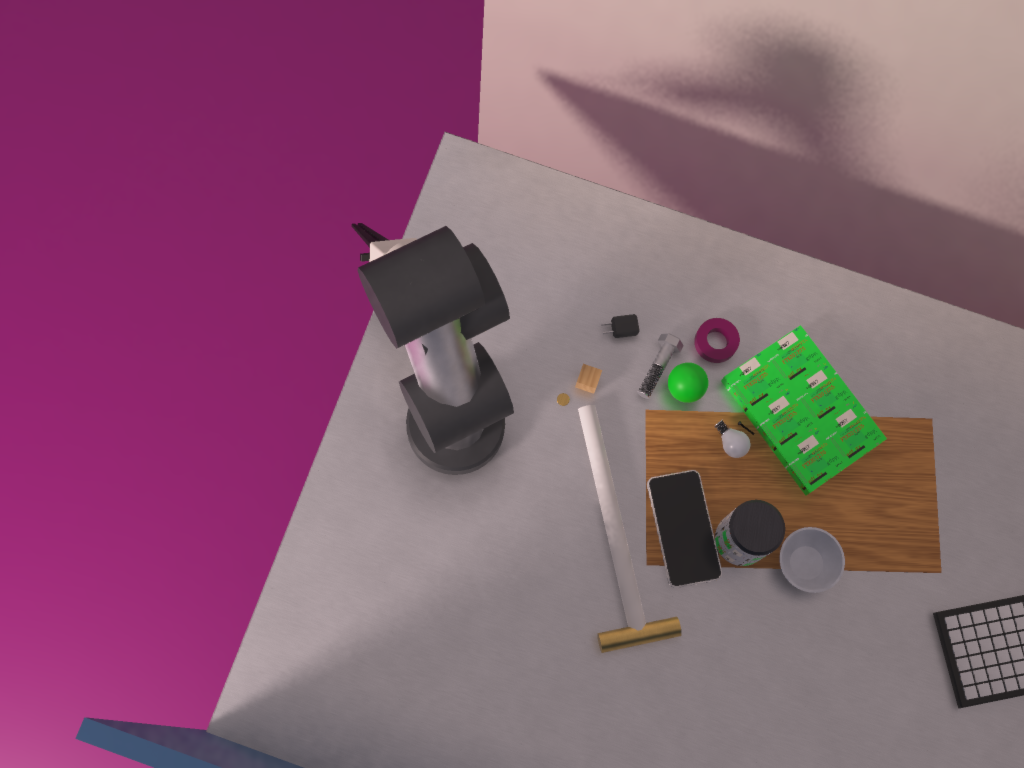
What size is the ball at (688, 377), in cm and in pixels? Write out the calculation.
Real size ≈ 5.6 cm
Edge pixels: (688, 362), (688, 402)
Size in pixels = 402 - 362 = 40 px
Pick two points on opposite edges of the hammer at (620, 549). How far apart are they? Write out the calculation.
Real size ≈ 33.3 cm
Edge pixels: (590, 405), (641, 644)
Size in pixels = √((641 - 590)² + (644 - 405)²) = 244 px
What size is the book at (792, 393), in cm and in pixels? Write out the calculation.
Real size ≈ 19.9 cm
Edge pixels: (761, 351), (846, 466)
Size in pixels = √((846 - 761)² + (466 - 351)²) = 143 px
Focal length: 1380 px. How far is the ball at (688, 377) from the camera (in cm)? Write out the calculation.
Depth = focal length · real size / size in pixels = 1380 · 5.6 / 40 = 193.2 cm
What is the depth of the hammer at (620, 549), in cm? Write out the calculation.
Depth = focal length · real size / size in pixels = 1380 · 33.3 / 244 = 188.3 cm
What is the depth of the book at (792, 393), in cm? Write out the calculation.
Depth = focal length · real size / size in pixels = 1380 · 19.9 / 143 = 192.0 cm
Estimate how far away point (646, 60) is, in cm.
206.7
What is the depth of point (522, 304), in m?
1.986
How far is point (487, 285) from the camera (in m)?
1.624
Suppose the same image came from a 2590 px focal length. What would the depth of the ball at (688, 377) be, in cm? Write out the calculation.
Depth = focal length · real size / size in pixels = 2590 · 5.6 / 40 = 362.6 cm
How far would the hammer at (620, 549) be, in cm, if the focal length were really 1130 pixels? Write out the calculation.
Depth = focal length · real size / size in pixels = 1130 · 33.3 / 244 = 154.2 cm
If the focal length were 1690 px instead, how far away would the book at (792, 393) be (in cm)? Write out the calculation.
Depth = focal length · real size / size in pixels = 1690 · 19.9 / 143 = 235.2 cm
